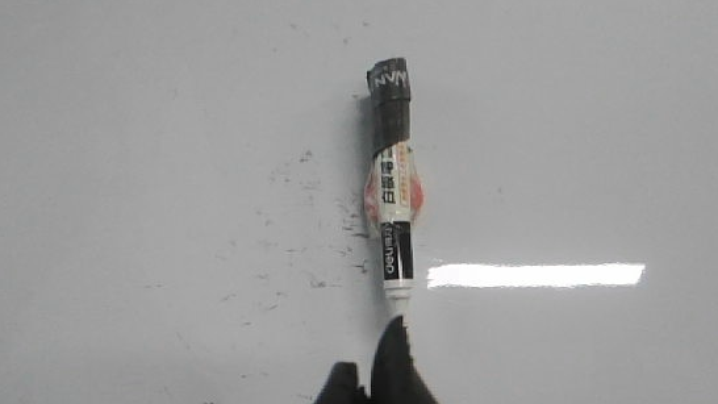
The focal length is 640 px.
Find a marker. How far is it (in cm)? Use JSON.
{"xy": [393, 190], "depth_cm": 30.6}
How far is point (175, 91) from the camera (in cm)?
33.8
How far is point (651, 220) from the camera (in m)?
0.33
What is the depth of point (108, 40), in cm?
34.1
